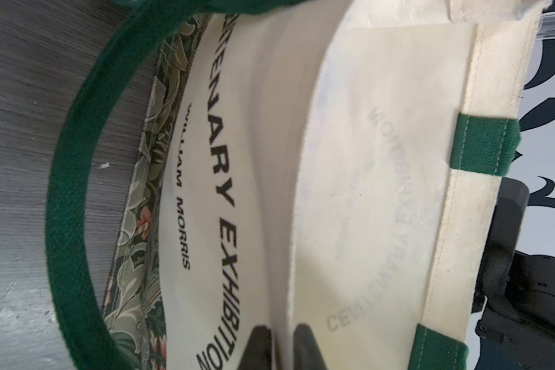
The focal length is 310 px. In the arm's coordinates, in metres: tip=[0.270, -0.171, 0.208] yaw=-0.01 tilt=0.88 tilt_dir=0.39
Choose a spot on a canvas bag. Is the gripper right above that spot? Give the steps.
Canvas bag: pixel (350, 108)
Going straight down, the gripper lands at: (231, 320)
Gap right in the picture: about 0.176 m
Gap up in the picture: about 0.073 m
Picture right, in the arm's axes = (cos(yaw), sin(yaw)) = (cos(-0.01), sin(-0.01)) = (1.000, -0.010)
Picture up, in the arm's axes = (-sin(yaw), cos(yaw)) = (0.010, 1.000)
Move = gap right * picture right + gap up * picture up = 0.176 * (1.000, -0.010) + 0.073 * (0.010, 1.000) = (0.177, 0.071) m
Goal = tip + move = (0.270, -0.171) + (0.177, 0.071) = (0.447, -0.100) m
Distance to move = sqrt(0.177^2 + 0.071^2) = 0.191 m
Lined up (within 0.02 m)? 0.191 >= 0.02, so no
